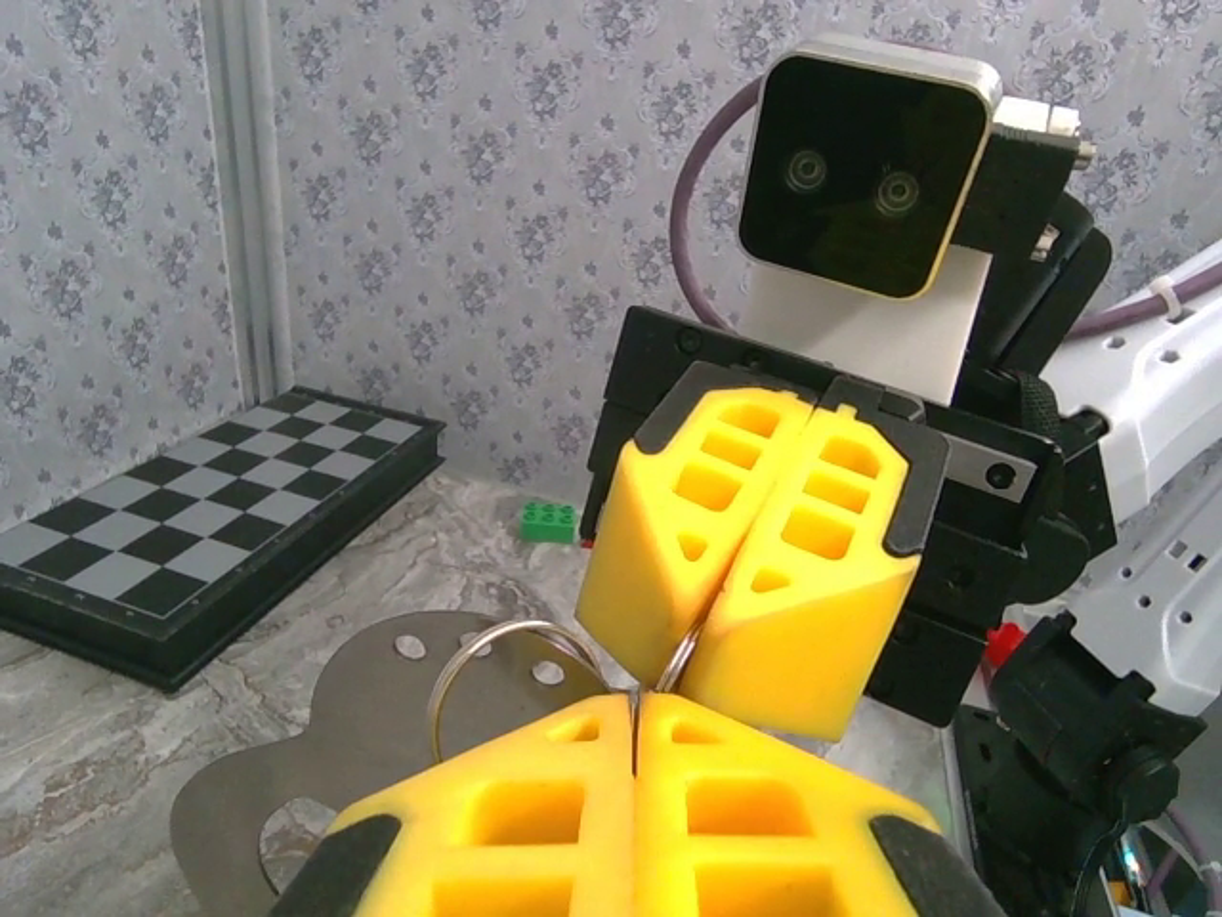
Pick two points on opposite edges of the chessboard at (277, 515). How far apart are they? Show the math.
Physical span ≈ 35.8 cm
Edge pixels: (32, 639), (438, 434)
Apparent span = √((438 - 32)² + (639 - 434)²) = 455 px
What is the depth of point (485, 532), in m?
0.671
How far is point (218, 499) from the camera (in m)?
0.591
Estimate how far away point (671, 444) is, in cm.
12.9
